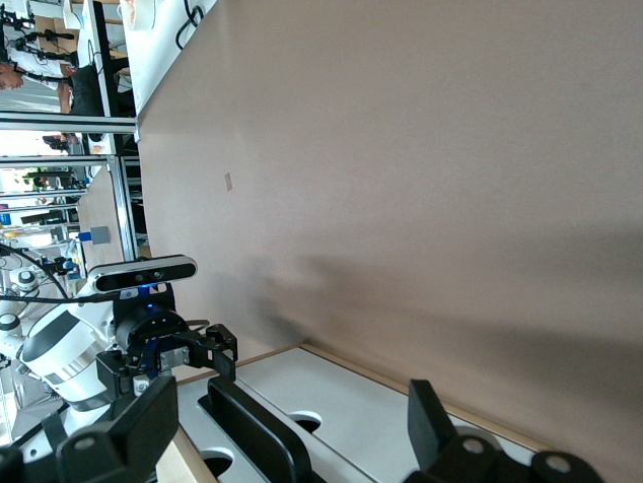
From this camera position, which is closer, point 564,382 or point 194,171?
point 564,382

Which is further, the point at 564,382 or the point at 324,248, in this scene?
the point at 324,248

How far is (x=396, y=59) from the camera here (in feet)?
1.089

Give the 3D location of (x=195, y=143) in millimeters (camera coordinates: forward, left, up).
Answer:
(751, 242, 187)

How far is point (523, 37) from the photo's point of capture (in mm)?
246

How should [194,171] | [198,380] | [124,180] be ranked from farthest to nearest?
[124,180] > [194,171] > [198,380]

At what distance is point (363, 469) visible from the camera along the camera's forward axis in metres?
0.256

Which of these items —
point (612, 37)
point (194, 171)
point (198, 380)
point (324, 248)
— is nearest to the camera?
point (612, 37)

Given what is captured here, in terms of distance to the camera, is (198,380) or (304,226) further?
(304,226)

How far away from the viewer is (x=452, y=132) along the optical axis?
297mm

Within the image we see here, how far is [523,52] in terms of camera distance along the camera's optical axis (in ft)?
0.812

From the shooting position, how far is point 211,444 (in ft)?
0.966

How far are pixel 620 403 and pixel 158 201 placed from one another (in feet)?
3.347

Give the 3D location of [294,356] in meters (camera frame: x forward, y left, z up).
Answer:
(0.471, 0.032, -0.139)

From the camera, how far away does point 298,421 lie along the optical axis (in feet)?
1.103

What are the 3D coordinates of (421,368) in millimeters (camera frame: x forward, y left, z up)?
(355, -91, -116)

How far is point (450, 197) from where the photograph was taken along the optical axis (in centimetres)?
30.6

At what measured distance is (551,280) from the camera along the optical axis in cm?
25.2

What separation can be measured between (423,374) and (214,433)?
186 millimetres

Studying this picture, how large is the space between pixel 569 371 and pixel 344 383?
0.203m

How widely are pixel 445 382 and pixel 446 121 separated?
0.216 meters

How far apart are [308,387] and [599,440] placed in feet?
0.780

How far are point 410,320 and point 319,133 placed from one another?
0.220 meters
